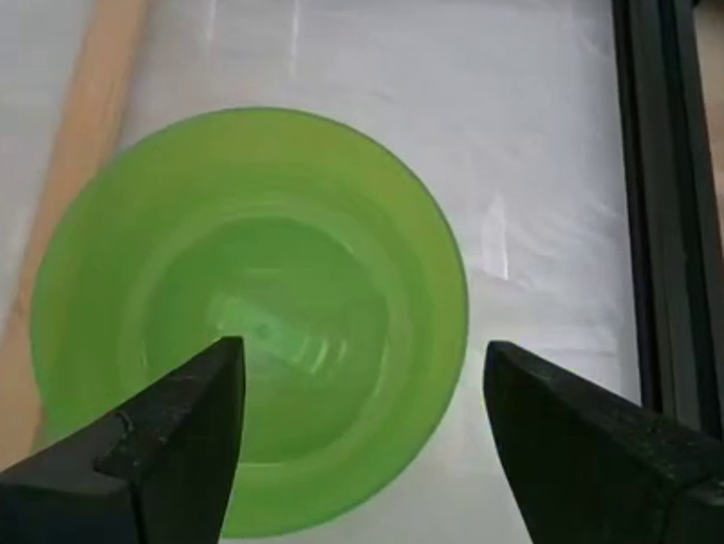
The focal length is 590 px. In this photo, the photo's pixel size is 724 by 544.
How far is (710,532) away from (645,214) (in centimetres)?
17.9

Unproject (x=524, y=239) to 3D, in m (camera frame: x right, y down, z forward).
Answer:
(0.059, -0.012, 0.222)

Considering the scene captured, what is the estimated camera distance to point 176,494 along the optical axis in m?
0.068

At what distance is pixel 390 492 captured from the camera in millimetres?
193

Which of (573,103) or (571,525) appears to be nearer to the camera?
(571,525)

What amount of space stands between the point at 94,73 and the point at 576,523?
23.2 cm

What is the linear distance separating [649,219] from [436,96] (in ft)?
0.302

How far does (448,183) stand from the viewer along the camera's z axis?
22.8 centimetres

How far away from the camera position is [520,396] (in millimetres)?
92

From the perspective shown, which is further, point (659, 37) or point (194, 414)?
point (659, 37)

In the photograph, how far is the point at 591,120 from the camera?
0.238 metres

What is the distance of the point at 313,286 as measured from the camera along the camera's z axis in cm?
20.4

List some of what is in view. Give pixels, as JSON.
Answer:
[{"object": "lime green bowl", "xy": [255, 317]}]

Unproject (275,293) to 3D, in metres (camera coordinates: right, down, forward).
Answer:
(-0.031, 0.007, 0.203)

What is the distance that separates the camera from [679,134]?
0.222 m

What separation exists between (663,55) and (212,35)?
18.0cm

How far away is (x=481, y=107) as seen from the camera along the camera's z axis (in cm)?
23.9
